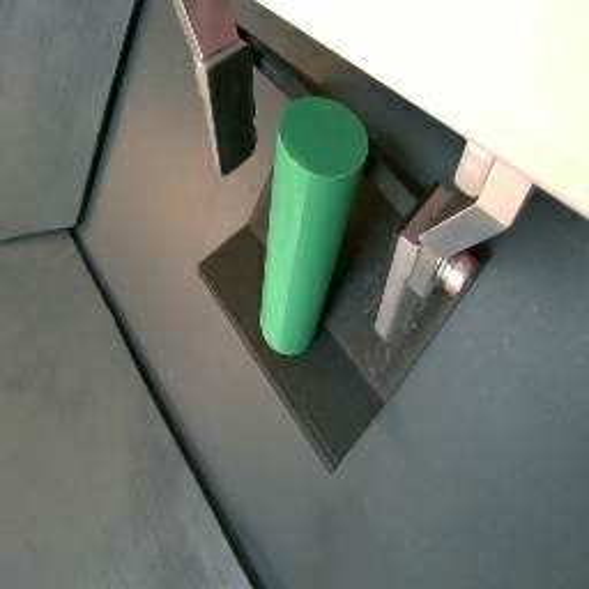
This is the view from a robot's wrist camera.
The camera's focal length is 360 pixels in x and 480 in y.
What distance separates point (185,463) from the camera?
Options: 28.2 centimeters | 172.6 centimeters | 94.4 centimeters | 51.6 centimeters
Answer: 28.2 centimeters
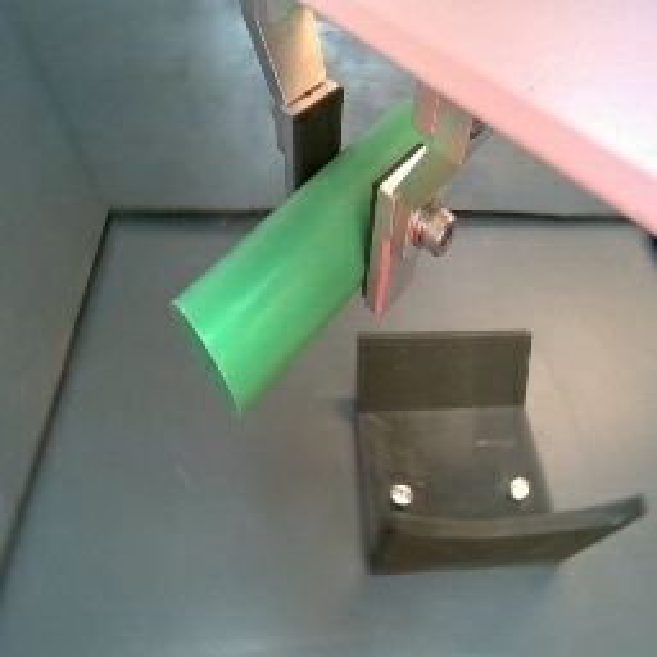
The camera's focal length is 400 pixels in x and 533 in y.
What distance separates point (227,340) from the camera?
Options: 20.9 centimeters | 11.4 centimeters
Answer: 11.4 centimeters
